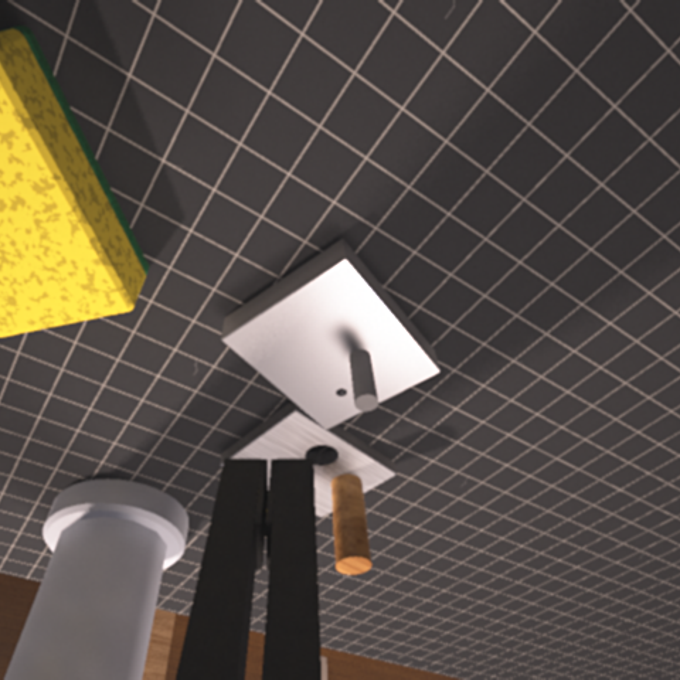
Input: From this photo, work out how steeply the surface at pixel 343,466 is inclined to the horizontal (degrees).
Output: Roughly 2 degrees.
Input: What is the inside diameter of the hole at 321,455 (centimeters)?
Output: Roughly 2.0 cm.
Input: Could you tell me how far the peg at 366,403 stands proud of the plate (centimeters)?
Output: Roughly 2.9 cm.
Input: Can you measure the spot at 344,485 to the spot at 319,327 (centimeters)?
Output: Roughly 12.0 cm.
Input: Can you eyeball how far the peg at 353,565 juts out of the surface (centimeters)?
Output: Roughly 5.2 cm.
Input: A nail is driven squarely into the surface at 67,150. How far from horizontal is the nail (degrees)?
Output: Roughly 0 degrees.
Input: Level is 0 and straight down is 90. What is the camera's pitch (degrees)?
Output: Roughly 50 degrees.
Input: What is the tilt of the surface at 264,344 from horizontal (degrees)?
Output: Roughly 0 degrees.
